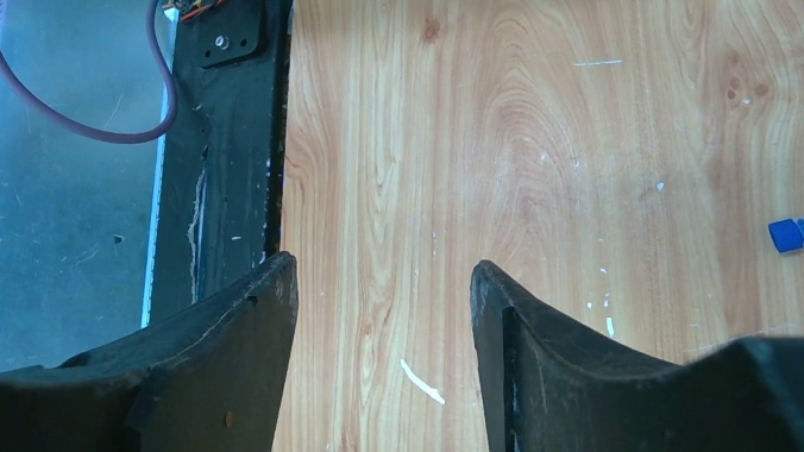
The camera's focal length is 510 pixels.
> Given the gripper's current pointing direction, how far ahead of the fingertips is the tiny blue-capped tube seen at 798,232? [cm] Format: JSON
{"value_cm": 4.0}
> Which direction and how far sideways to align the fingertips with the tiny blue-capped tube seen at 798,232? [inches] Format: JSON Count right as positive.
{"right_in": 6.5}
